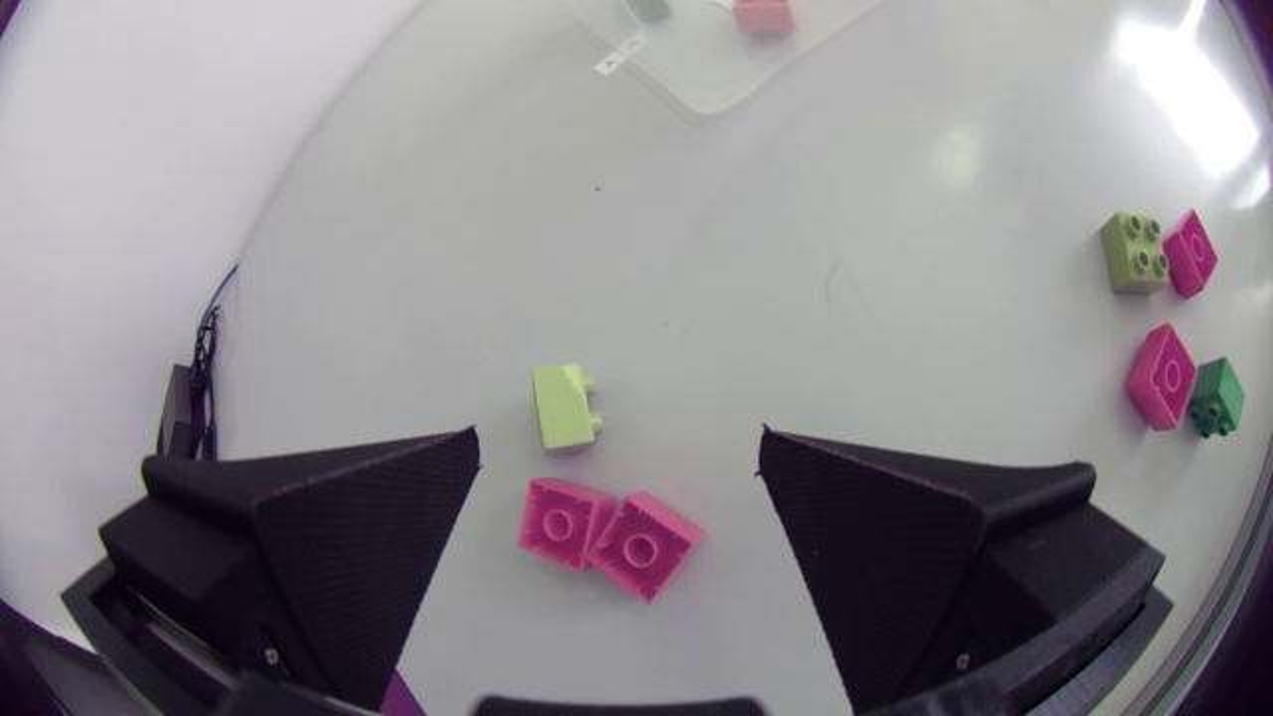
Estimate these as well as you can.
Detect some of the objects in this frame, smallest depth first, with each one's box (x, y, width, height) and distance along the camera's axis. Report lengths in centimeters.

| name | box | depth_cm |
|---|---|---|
| pink toy block | [589, 491, 115, 112] | 15.1 |
| light green toy block | [531, 364, 70, 85] | 16.6 |
| pink toy block | [517, 477, 98, 94] | 16.9 |
| clear plastic container | [567, 0, 316, 115] | 22.1 |

